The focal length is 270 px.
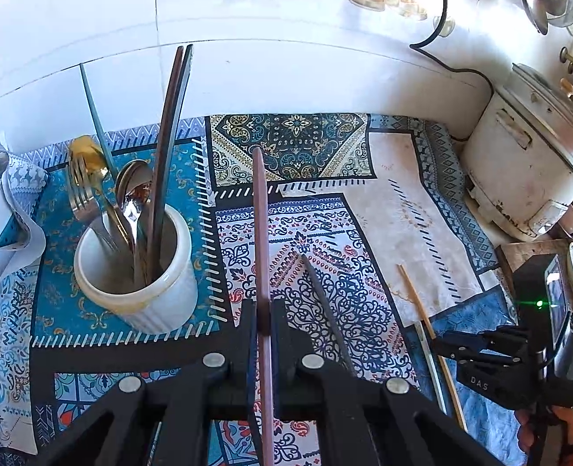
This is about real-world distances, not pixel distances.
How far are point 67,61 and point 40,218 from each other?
0.210 meters

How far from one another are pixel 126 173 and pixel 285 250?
185 millimetres

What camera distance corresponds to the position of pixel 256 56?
274mm

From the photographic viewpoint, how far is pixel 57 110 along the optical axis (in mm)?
225

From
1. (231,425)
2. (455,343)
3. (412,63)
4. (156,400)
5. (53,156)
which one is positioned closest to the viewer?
(156,400)

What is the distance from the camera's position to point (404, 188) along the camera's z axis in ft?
1.312

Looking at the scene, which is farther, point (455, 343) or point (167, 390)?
point (455, 343)

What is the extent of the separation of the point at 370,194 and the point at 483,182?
0.229m

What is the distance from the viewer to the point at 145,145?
0.308 m

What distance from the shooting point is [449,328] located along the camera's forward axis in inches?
10.48

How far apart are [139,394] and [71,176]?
0.593ft

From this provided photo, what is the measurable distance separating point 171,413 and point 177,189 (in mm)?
309

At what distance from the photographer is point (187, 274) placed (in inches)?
7.91

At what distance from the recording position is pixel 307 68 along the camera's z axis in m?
0.304

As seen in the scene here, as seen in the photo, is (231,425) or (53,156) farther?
(53,156)

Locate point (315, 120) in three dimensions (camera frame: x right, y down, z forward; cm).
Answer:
(4.2, -15.6, 35.6)

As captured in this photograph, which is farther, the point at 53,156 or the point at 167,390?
the point at 53,156

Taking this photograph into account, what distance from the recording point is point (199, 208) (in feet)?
1.021

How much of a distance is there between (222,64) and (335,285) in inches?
11.16

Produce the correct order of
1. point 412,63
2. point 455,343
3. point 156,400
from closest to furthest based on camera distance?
point 156,400 → point 455,343 → point 412,63

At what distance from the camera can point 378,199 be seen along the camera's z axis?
0.369 meters

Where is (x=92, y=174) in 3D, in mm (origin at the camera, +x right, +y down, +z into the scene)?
(-145, -46, 164)

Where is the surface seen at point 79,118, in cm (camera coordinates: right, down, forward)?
(-26.1, -15.1, 25.0)
